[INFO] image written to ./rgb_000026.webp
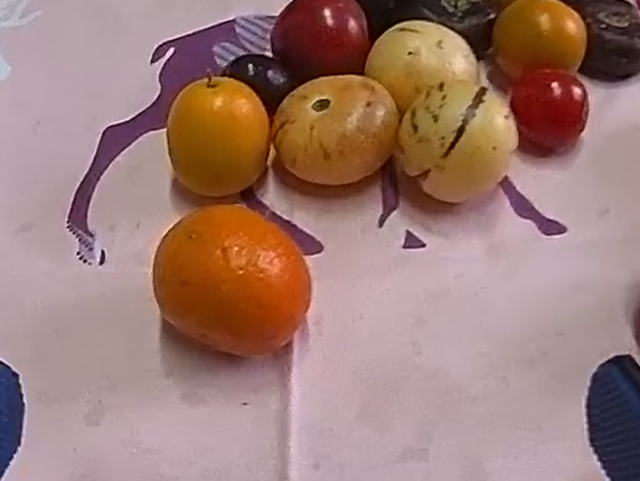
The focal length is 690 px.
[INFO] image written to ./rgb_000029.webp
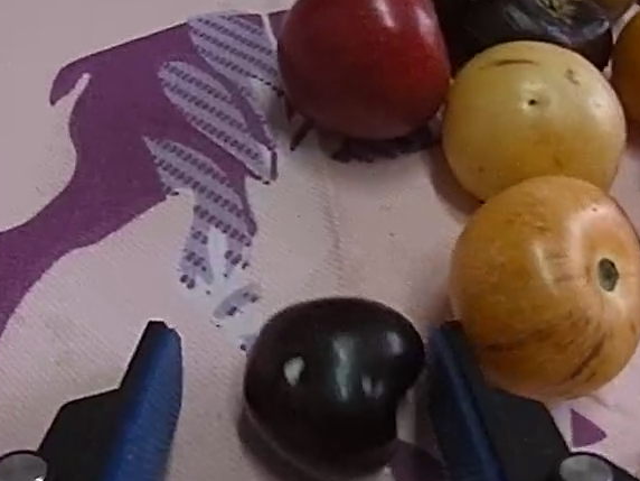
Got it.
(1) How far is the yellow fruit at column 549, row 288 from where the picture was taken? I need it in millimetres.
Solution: approx. 109 mm
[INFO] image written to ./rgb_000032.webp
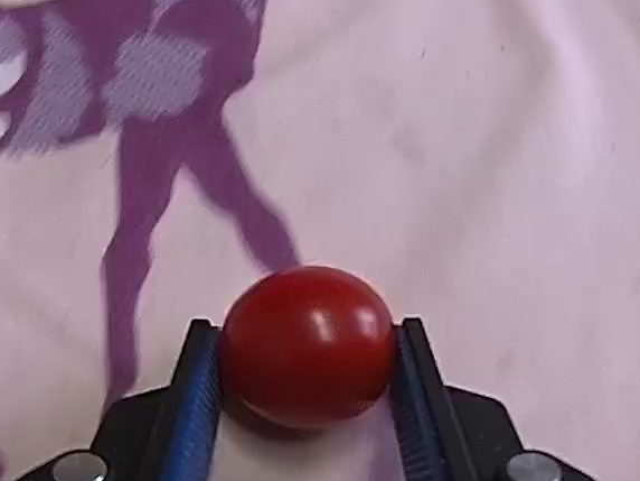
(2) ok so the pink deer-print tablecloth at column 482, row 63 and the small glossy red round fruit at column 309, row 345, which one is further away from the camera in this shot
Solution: the pink deer-print tablecloth
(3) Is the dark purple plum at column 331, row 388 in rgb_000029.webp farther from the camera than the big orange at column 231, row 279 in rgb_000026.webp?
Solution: no
